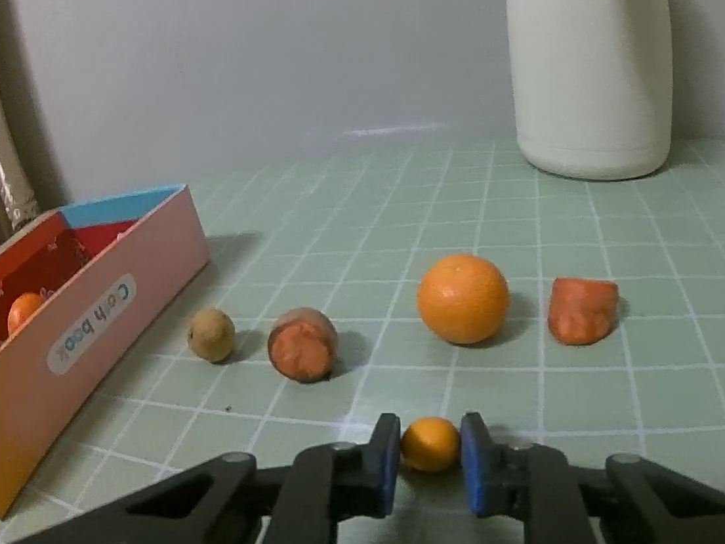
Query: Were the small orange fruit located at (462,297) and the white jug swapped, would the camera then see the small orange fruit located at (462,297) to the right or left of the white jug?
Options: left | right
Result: right
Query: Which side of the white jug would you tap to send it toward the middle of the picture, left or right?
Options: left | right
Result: right
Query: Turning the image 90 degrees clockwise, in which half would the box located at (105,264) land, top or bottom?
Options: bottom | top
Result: top
